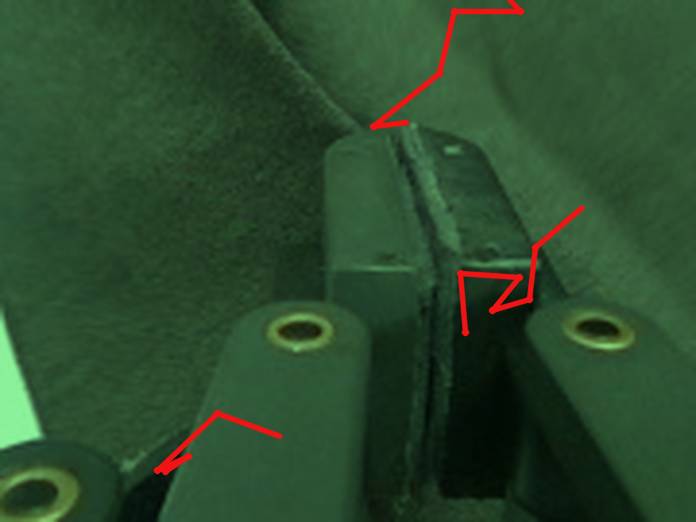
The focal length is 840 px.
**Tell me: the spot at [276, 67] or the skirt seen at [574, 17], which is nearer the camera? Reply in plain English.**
Depth-wise, of the spot at [276, 67] and the skirt seen at [574, 17], the nearer is the spot at [276, 67].

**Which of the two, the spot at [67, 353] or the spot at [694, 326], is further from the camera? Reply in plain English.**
Between the spot at [67, 353] and the spot at [694, 326], the greater distance from the camera belongs to the spot at [694, 326].

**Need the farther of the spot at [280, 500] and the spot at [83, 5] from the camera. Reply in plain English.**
Of the spot at [280, 500] and the spot at [83, 5], the one farther from the camera is the spot at [83, 5].

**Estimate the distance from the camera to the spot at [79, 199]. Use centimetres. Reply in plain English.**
From the lens, the spot at [79, 199] is about 12.3cm away.

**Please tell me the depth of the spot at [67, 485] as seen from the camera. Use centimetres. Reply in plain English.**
The spot at [67, 485] lies at roughly 6.1cm from the camera.

